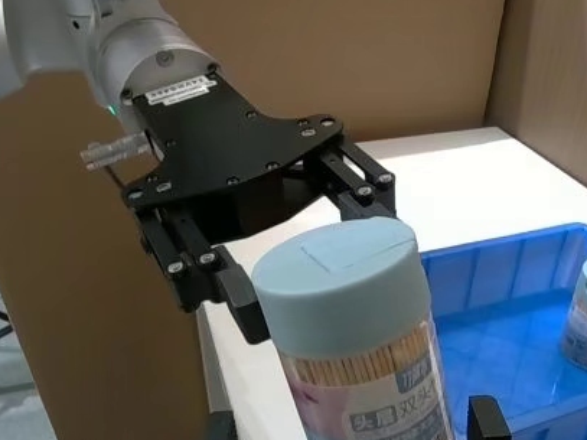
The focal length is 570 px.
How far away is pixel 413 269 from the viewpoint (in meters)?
0.152

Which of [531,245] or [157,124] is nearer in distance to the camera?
[157,124]

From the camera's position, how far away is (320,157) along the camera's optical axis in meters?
0.220

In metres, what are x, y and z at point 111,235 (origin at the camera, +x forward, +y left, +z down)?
(0.743, 0.230, 0.021)

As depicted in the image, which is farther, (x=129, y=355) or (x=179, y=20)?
(x=129, y=355)

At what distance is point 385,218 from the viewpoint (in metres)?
0.176

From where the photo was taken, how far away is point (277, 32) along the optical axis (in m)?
0.710

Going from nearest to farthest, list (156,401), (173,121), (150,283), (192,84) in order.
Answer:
1. (173,121)
2. (192,84)
3. (150,283)
4. (156,401)

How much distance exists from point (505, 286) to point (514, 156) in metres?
0.336

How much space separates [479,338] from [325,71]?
0.428 m

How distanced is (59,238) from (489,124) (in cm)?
63.6

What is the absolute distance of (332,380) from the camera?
0.152 meters

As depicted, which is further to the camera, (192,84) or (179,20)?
(179,20)

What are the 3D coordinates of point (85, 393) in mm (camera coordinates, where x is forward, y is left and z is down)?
(869, 312, 262)

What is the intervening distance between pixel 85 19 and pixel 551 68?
608 millimetres

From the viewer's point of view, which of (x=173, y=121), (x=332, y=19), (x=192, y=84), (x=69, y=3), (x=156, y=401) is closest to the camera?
(x=173, y=121)

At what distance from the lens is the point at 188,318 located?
2.788ft

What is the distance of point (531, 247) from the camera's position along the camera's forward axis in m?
0.480

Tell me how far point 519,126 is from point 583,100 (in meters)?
0.128

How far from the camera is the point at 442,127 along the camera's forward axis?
0.854m

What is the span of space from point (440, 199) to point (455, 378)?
287mm

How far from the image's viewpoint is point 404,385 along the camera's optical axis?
0.504ft

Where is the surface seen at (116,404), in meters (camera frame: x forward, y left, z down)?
(0.898, 0.276, 0.289)
